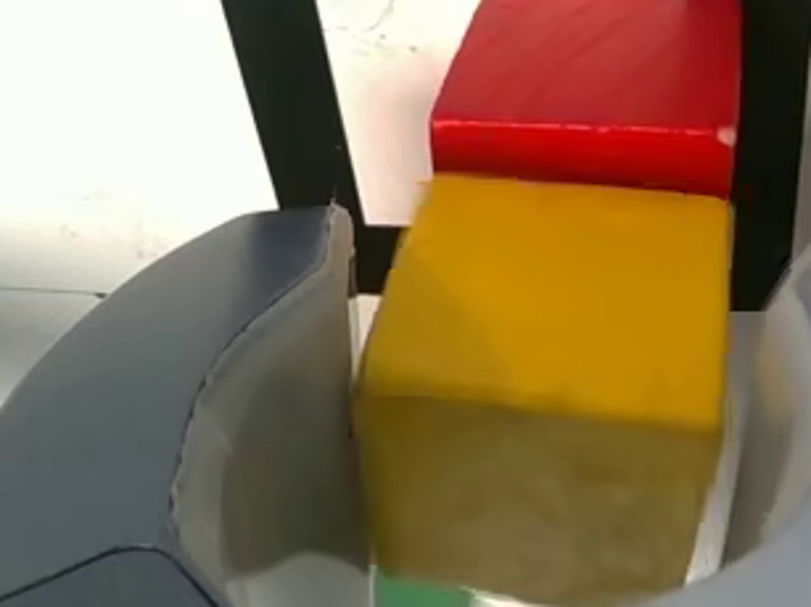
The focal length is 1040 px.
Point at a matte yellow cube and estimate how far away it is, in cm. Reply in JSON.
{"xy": [540, 402], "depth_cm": 11.2}
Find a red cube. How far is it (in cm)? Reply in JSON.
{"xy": [574, 88], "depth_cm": 14.2}
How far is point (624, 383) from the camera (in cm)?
11.2
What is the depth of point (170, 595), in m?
0.074
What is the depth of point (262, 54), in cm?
18.9
